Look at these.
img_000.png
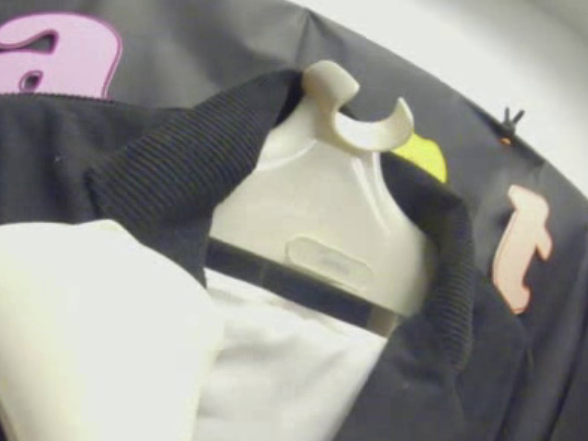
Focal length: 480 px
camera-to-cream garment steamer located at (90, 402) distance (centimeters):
10
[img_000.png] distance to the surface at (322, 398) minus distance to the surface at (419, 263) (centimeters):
-5
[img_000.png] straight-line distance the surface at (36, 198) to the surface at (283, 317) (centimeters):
12
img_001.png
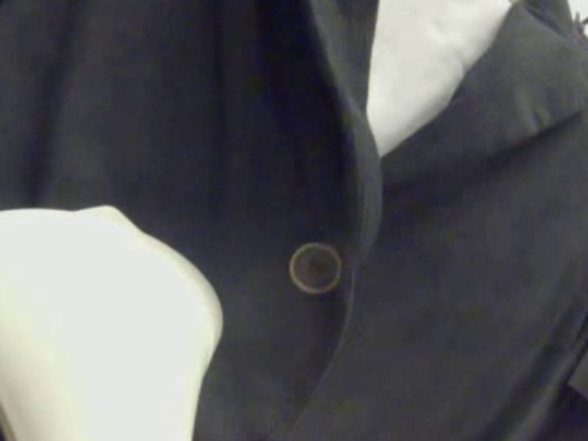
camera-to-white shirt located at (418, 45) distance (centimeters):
22
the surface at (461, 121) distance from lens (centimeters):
20
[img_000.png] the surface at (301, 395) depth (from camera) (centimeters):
20
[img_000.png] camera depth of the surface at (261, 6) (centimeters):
78
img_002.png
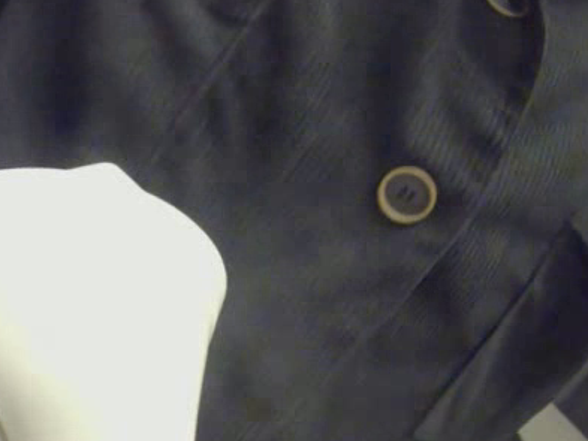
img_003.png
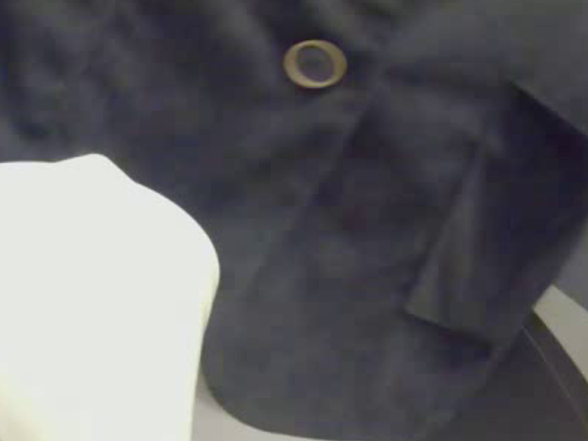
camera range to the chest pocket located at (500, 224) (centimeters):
25
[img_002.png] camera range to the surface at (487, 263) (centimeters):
20
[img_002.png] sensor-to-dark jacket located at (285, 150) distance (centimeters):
17
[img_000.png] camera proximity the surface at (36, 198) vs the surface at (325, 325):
surface at (36, 198)
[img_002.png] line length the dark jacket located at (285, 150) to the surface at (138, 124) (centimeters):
5
